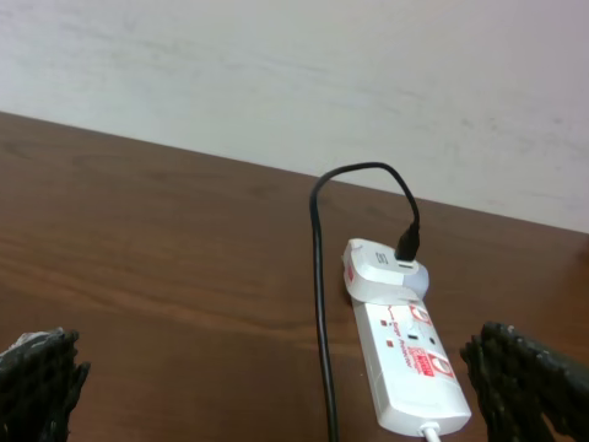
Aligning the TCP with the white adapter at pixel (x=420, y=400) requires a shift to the right.
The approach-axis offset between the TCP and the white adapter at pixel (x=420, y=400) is 12.1 cm.
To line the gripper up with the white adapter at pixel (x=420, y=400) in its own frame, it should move 10.4 cm to the right and 15.1 cm down.
